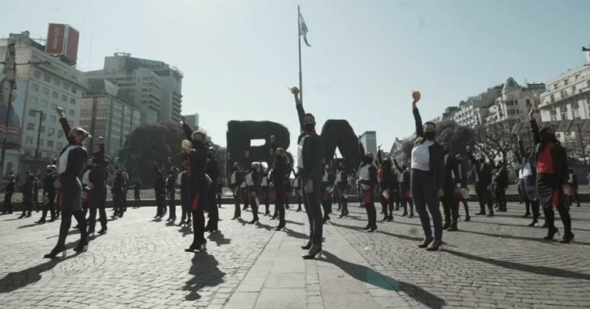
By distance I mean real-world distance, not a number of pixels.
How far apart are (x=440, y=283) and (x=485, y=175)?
9.13 m

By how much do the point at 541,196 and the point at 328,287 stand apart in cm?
495

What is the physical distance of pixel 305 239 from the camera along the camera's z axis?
21.6ft

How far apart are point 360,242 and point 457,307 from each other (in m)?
3.61

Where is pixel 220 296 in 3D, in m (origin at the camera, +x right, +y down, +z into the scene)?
(-0.68, 1.28, 2.97)

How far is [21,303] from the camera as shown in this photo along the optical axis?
2.88 m

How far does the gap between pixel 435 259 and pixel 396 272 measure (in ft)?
3.50

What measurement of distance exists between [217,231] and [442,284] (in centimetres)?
618

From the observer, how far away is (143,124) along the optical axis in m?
60.5

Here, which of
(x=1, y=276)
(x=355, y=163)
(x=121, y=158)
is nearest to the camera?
(x=1, y=276)

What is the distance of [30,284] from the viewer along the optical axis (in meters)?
3.49

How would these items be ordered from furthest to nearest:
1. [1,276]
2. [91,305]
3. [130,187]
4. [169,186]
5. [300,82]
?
[130,187], [300,82], [169,186], [1,276], [91,305]

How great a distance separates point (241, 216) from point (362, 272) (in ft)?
33.7

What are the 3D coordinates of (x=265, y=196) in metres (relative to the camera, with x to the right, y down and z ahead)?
(-1.21, 1.70, 13.50)

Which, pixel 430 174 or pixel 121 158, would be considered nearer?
pixel 430 174

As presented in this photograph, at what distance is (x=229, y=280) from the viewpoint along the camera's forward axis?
3551mm

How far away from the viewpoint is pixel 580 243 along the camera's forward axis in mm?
5594

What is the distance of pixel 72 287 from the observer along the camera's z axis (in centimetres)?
336

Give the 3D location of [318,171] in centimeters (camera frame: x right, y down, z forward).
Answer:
(34, 25, 497)

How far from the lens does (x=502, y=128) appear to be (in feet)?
189

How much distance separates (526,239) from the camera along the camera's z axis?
6.24m

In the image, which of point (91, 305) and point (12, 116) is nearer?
point (91, 305)

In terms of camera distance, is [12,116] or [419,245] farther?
[12,116]
